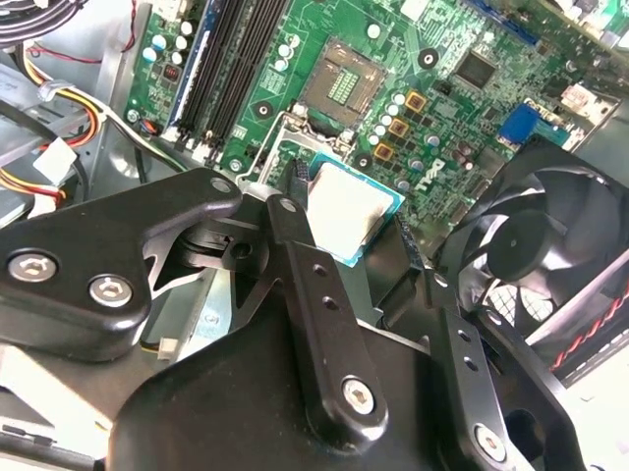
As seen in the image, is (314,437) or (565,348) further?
(565,348)

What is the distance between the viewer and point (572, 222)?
170 millimetres

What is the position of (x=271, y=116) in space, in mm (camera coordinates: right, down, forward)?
(-27, -76, 253)

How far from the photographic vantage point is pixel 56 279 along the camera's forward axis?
0.06 meters

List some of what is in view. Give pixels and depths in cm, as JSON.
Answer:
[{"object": "cpu", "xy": [346, 210], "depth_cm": 14.8}, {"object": "open socket", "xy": [341, 87], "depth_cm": 24.2}]

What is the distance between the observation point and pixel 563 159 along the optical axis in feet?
0.61

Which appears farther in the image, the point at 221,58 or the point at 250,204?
the point at 221,58

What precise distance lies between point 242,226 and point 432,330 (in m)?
0.06

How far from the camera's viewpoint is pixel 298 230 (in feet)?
0.34

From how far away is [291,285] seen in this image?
0.270 ft

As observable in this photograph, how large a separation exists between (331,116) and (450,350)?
0.19m

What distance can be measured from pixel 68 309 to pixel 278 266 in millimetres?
44

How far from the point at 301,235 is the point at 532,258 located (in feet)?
0.41

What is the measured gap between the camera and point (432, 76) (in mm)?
239

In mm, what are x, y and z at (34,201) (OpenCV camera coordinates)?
(-160, -18, 220)

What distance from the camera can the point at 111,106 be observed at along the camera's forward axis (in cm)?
25.5

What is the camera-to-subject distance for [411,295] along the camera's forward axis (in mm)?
122

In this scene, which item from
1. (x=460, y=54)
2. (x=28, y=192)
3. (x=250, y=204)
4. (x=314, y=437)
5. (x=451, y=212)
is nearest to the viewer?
(x=314, y=437)
